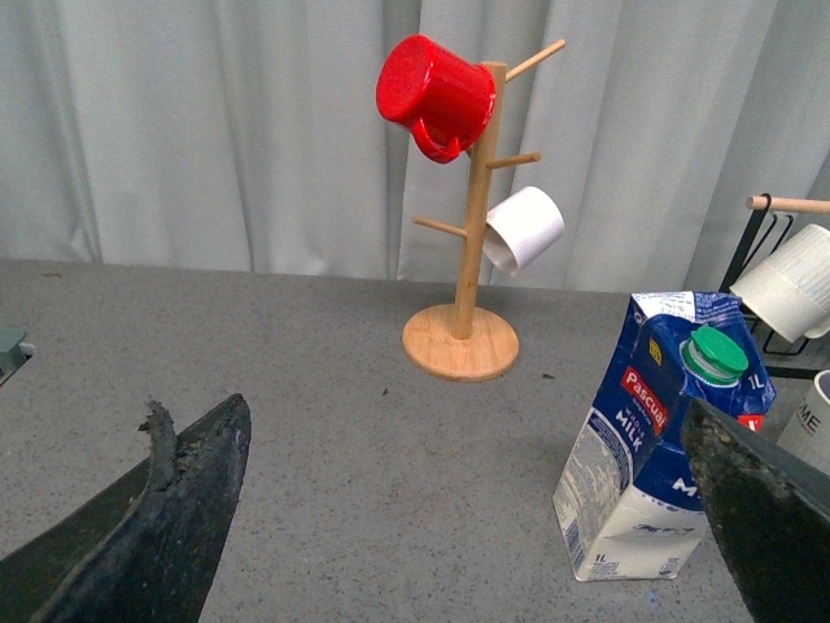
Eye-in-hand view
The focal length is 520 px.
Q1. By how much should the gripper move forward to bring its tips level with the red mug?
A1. 326 millimetres

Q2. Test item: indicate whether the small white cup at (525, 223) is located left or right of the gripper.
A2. right

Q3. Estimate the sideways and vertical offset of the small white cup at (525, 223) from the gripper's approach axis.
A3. 98 millimetres right, 102 millimetres down

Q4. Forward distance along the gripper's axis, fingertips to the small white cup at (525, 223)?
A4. 396 millimetres

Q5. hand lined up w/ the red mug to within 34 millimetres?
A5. yes

